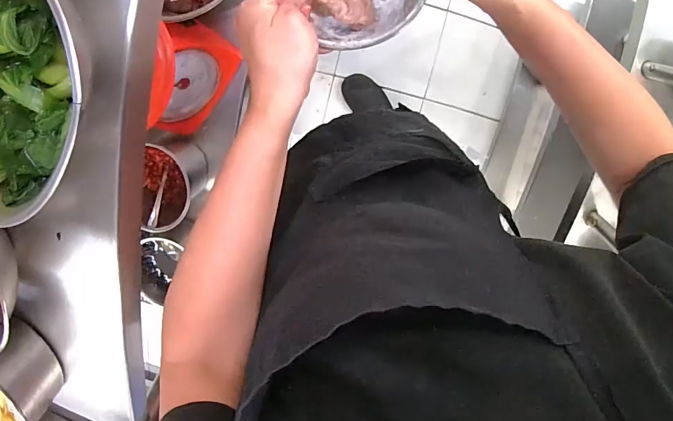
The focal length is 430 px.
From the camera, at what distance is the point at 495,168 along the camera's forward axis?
1.261 m

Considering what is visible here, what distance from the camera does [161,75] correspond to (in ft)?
1.345

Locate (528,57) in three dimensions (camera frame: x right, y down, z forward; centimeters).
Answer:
(15.7, -12.5, 31.3)

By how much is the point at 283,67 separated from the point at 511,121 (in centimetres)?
102.5

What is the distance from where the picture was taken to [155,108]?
1.389 ft

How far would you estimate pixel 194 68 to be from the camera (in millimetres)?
519

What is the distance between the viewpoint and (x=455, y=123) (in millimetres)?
1371

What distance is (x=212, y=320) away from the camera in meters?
0.324

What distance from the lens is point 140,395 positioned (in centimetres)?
38.7

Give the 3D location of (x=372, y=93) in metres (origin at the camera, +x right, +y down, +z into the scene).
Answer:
(0.119, -0.383, 1.379)

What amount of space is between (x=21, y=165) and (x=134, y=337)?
20.2 centimetres

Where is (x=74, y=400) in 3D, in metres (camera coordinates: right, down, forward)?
(-0.288, 0.206, 0.377)

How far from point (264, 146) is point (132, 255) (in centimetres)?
14.0

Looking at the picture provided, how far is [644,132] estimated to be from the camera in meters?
0.277

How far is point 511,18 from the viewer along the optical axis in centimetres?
28.6

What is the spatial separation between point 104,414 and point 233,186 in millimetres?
290
